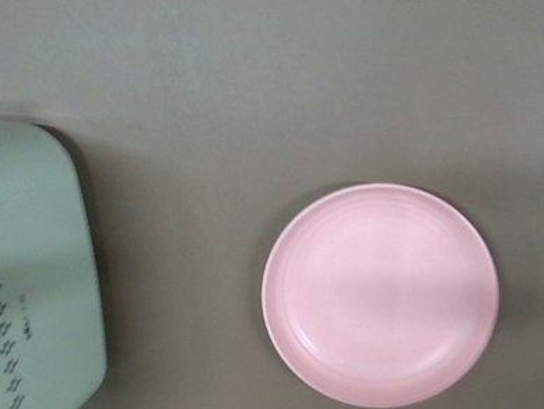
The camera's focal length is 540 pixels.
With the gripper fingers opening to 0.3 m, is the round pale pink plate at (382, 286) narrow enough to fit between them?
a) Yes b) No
a
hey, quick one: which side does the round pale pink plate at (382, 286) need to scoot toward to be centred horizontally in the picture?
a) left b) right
a
